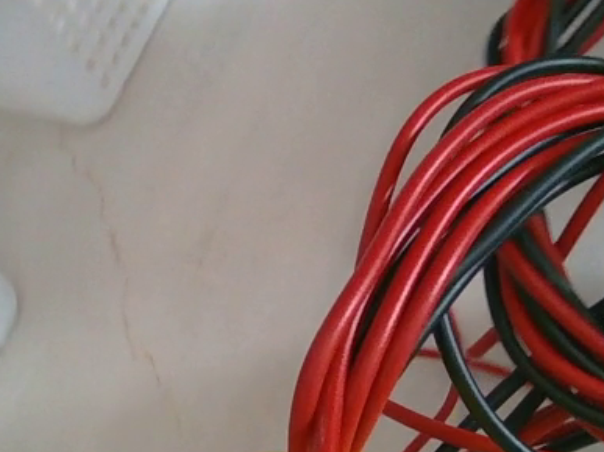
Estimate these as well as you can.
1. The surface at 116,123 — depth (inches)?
12.2 in from the camera.
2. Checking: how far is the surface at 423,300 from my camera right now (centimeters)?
8.4 cm from the camera.
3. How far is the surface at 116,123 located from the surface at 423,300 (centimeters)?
Just about 25.7 cm.
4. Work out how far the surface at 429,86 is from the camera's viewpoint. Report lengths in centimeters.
About 24.5 cm from the camera.
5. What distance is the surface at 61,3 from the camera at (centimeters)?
It's 24.5 cm away.
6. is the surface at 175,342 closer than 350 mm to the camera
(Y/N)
Y
